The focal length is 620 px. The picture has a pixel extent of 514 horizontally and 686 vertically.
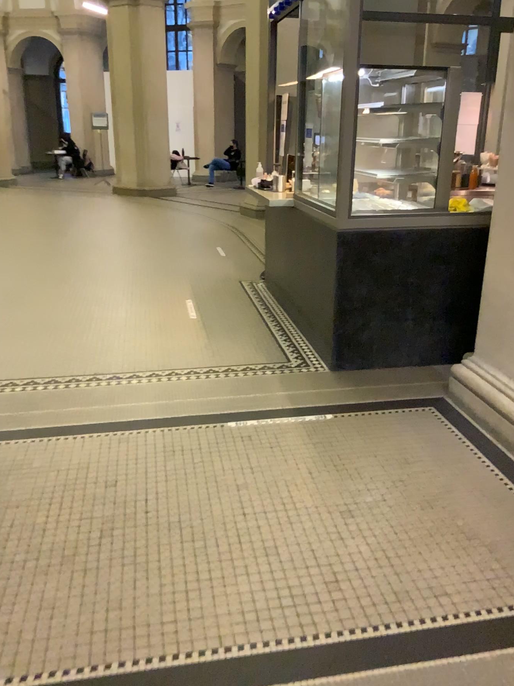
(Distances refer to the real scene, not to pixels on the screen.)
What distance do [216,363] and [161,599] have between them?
7.39 ft

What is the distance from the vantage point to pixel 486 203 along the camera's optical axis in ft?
11.9

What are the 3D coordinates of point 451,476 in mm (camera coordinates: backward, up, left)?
(-2886, -623, -906)

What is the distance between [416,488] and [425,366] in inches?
61.1

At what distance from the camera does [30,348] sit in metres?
4.50

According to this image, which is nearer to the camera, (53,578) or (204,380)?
(53,578)

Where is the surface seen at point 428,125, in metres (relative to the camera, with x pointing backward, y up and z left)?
(-4.11, 1.46, -1.15)

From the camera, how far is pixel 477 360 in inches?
137

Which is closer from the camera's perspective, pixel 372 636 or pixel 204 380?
pixel 372 636

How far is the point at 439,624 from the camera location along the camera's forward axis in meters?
2.02

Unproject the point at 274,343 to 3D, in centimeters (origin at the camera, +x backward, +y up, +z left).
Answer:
(-464, 0, -13)

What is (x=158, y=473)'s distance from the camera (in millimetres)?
2900

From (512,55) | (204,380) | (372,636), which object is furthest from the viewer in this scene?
(204,380)

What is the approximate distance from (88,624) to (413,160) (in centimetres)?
375

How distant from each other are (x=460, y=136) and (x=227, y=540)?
2876 mm

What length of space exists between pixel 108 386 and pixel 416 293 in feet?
6.79

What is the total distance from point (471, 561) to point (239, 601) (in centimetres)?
89

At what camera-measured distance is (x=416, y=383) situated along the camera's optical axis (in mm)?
3941

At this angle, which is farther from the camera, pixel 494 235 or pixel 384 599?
pixel 494 235

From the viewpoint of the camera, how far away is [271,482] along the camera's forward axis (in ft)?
9.30

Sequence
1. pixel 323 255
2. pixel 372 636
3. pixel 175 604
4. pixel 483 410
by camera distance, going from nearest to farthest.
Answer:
pixel 372 636 < pixel 175 604 < pixel 483 410 < pixel 323 255

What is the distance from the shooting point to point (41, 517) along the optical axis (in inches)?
101

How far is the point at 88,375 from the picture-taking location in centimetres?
406
